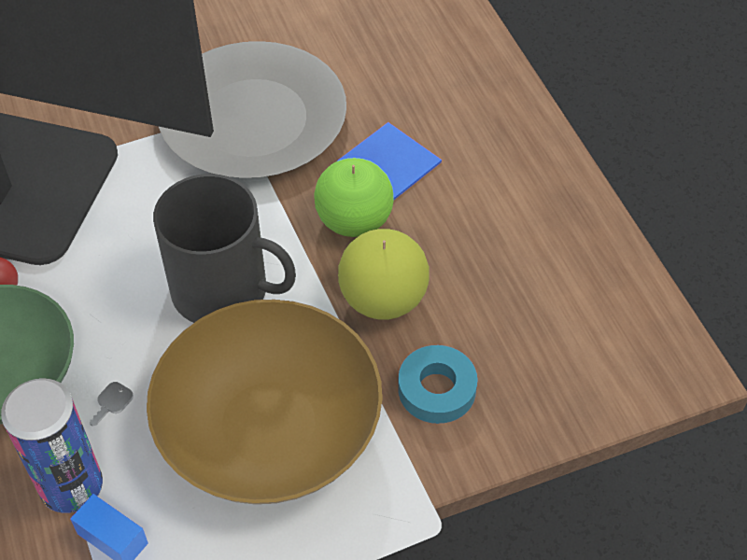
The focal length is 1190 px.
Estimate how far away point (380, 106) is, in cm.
126.5
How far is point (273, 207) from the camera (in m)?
1.18
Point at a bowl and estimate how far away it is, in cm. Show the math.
Position in the image: (264, 401)
Endpoints: (147, 402), (381, 402)
Size in pixels = 381 − 147 = 234 px
True size ≈ 19.6 cm
Distance = focal length × true size / size in pixels = 1190 × 19.6 / 234 = 99.7 cm
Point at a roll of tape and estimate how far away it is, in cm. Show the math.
Position in the image: (433, 402)
Endpoints: (398, 384), (476, 384)
Size in pixels = 476 − 398 = 78 px
True size ≈ 6.8 cm
Distance = focal length × true size / size in pixels = 1190 × 6.8 / 78 = 103.7 cm
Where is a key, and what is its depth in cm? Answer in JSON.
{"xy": [112, 400], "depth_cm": 104.7}
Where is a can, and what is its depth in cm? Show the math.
Position in the image: (52, 443)
Endpoints: (22, 461), (84, 430)
Size in pixels = √((84 − 22)² + (461 − 430)²) = 69 px
True size ≈ 5.1 cm
Distance = focal length × true size / size in pixels = 1190 × 5.1 / 69 = 88.0 cm
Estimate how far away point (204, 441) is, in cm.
101.9
